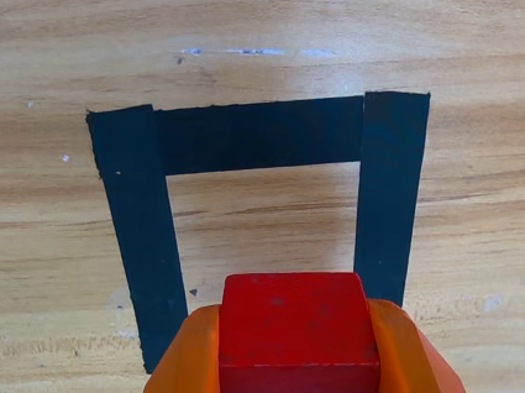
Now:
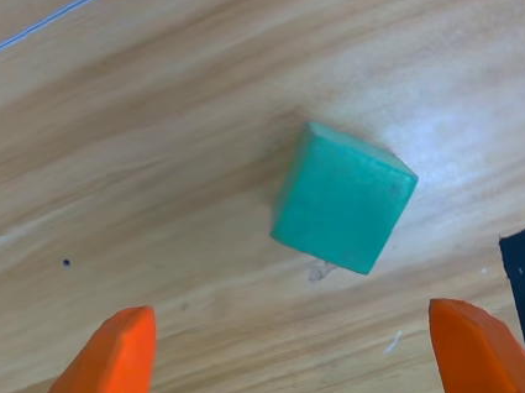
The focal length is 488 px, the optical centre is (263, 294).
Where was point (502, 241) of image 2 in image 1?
[91, 118]
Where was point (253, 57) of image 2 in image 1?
out of view
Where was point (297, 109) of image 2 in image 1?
out of view
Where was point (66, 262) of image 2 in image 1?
out of view
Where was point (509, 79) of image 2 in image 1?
out of view
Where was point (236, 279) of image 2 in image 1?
out of view
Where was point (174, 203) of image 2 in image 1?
out of view
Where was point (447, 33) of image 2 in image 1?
out of view
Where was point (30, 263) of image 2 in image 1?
out of view
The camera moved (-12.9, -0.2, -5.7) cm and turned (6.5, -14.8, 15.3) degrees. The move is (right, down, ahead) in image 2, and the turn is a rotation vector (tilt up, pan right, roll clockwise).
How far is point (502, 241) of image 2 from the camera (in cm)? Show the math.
Match in image 1: (91, 118)
Lens distortion: small
With the camera's turn undone = (91, 118) rotated by (-6.5, 14.8, -15.3) degrees = (196, 217)
Shift in x = 196 - 502 = -306 px
Pixels from centre = 196 - 263 = -67 px
Depth = (focal length * move right - pixels from centre * move ahead) / shift = (488 * (-12.9) - (-67) * (-5.7)) / (-306) = (-6295.2 - 381.9) / (-306) = -6677.1 / (-306) = 21.8 cm
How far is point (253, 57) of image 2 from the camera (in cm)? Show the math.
Match in image 1: out of view, so can't triangulate
Estimated depth: about 18.8 cm
